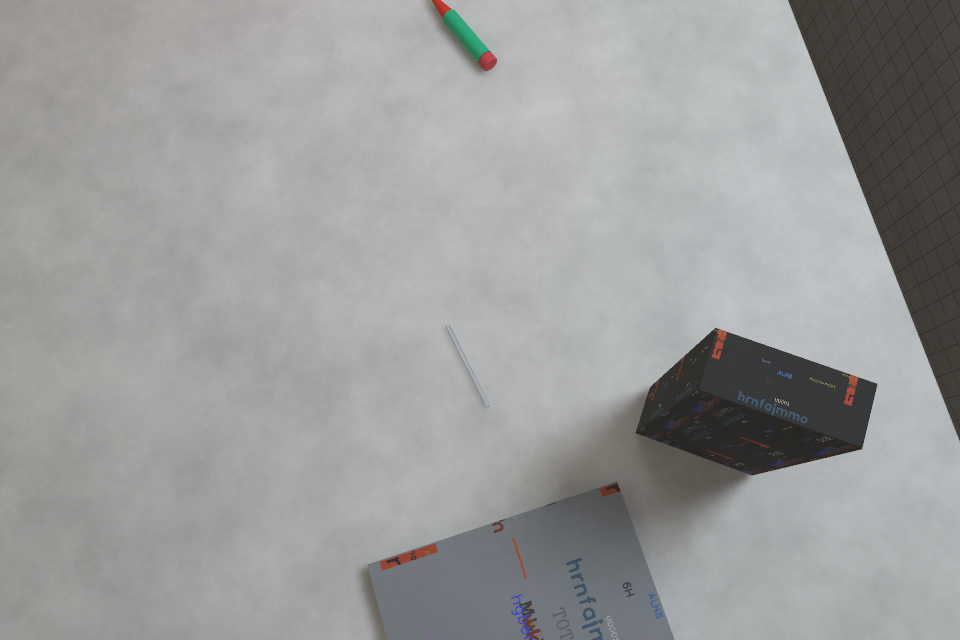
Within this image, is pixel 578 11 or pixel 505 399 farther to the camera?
pixel 578 11

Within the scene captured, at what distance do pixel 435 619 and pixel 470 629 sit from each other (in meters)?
0.027

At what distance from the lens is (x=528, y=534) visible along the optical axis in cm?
58.8

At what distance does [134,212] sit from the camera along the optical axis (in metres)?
0.674

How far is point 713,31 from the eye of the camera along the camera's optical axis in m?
0.722

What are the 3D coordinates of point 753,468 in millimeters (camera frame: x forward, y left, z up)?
(586, -205, -111)

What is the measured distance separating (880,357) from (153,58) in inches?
26.96

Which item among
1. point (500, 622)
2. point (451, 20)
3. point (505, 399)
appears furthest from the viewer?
point (451, 20)

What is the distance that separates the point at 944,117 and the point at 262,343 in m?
0.923

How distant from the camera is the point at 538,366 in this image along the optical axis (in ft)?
2.089

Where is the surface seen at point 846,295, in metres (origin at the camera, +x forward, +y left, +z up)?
(0.653, -0.306, 0.020)

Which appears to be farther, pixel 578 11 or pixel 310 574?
pixel 578 11

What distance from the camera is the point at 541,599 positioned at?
576 mm

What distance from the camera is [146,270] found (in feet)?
2.164

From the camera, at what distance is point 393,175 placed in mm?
683

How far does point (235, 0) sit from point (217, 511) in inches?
18.30

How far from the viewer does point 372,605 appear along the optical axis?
1.927 feet
